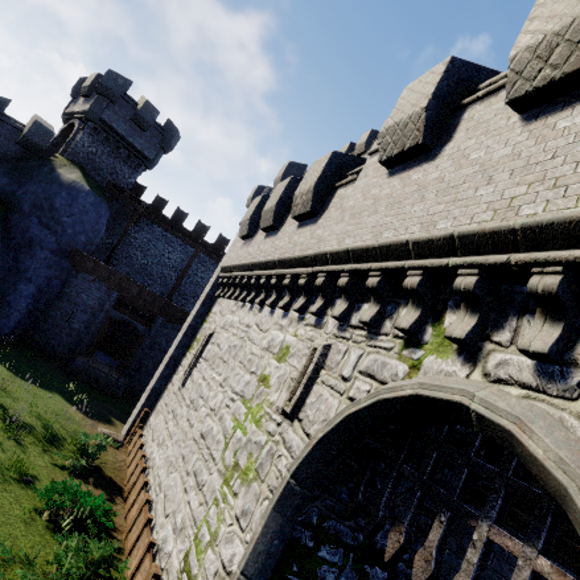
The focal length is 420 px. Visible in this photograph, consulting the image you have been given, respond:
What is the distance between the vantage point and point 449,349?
216 inches

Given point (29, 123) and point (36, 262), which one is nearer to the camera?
point (36, 262)

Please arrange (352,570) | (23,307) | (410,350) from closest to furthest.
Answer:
(410,350) → (352,570) → (23,307)

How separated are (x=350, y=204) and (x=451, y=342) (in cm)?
467

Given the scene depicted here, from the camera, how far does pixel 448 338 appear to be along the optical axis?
5344mm

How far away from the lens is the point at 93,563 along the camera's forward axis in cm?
848

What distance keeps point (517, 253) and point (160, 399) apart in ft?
51.7

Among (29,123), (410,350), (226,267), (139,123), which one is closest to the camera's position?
(410,350)

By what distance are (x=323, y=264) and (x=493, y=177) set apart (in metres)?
4.22

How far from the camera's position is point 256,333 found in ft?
38.8

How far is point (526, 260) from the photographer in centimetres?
459

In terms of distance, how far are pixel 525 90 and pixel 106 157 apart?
93.1 ft

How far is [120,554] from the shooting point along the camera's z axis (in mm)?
10256

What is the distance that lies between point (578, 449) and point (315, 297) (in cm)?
644

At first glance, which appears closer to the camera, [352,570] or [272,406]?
[352,570]

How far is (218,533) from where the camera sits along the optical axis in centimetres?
793

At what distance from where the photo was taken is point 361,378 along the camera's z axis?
6.70m

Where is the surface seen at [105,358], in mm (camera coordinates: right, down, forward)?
(-11688, 4226, 26117)

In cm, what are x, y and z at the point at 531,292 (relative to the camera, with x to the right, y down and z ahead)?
(238, 0, 446)

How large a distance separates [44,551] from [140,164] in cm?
2586

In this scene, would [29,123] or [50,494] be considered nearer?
[50,494]

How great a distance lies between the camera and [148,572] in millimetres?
9045

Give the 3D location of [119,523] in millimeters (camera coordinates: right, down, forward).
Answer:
(-4813, 6464, 12090)
